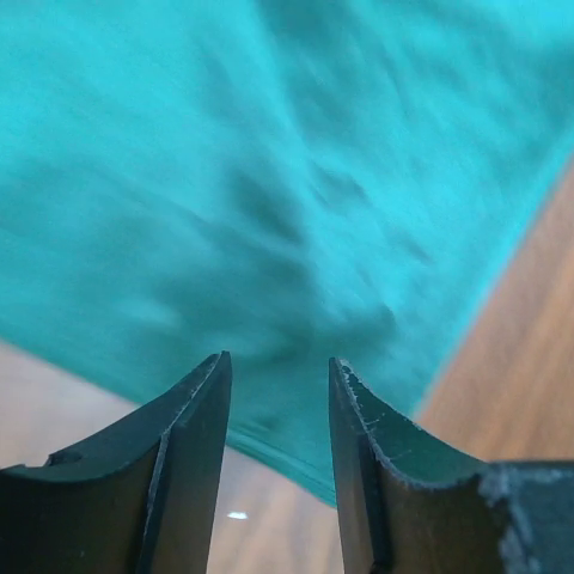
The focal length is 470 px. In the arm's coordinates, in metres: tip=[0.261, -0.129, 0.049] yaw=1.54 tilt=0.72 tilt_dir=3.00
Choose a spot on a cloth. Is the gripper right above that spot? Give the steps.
Cloth: pixel (159, 184)
Going straight down, the gripper lands at: (272, 337)
Gap right in the image: about -0.043 m
Gap up in the image: about 0.061 m
Image right, in the arm's axes = (cos(yaw), sin(yaw)) = (cos(1.54), sin(1.54)) = (0.031, 1.000)
Image up, in the arm's axes = (-sin(yaw), cos(yaw)) = (-1.000, 0.031)
Move = gap right * image right + gap up * image up = -0.043 * (0.031, 1.000) + 0.061 * (-1.000, 0.031) = (-0.062, -0.041) m
Target = tip + move = (0.261, -0.129) + (-0.062, -0.041) = (0.199, -0.170) m
Length of the move = sqrt((-0.062)^2 + (-0.041)^2) = 0.074 m
Lined up (within 0.02 m)? 0.074 >= 0.02, so no
